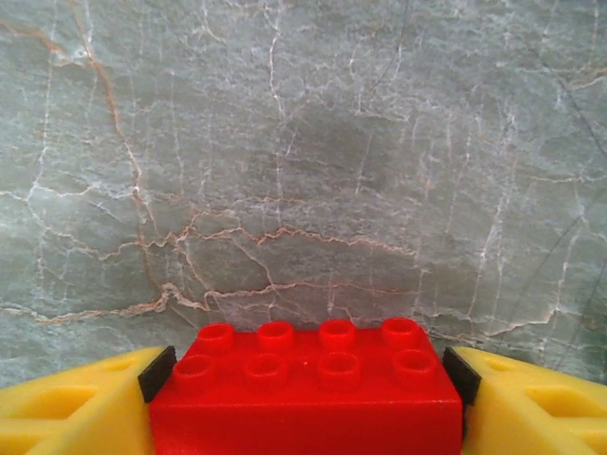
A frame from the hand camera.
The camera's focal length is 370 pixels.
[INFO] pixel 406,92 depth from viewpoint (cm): 9.1
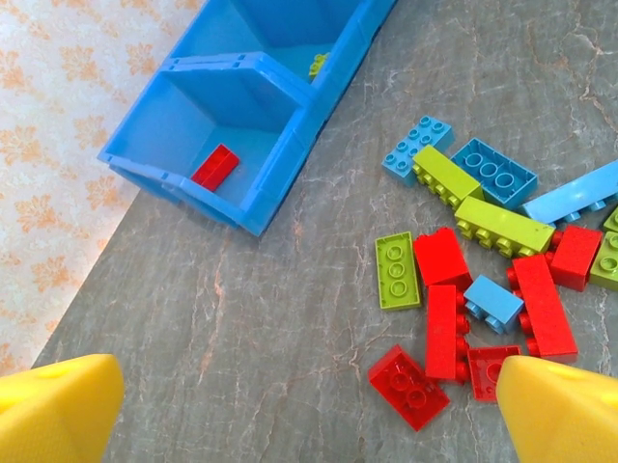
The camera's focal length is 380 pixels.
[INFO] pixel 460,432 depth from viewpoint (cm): 25.2
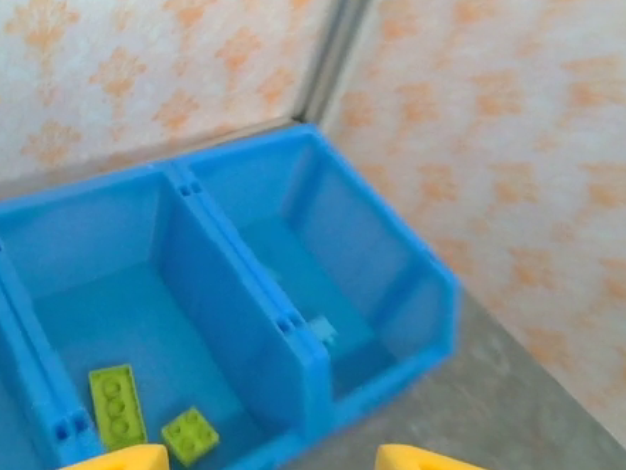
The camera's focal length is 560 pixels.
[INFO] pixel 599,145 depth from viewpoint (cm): 53.3
